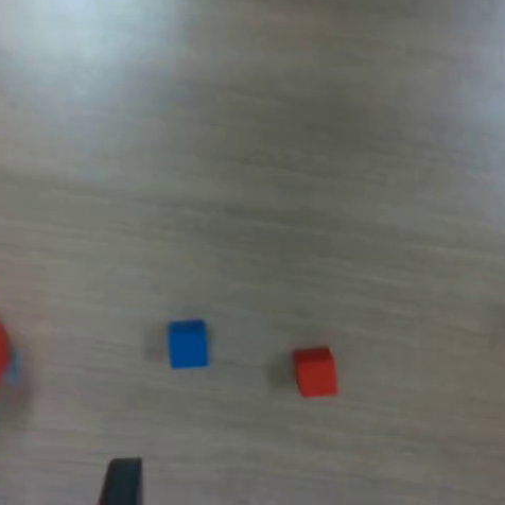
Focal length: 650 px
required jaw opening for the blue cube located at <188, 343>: 3cm
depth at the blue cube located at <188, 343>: 44cm
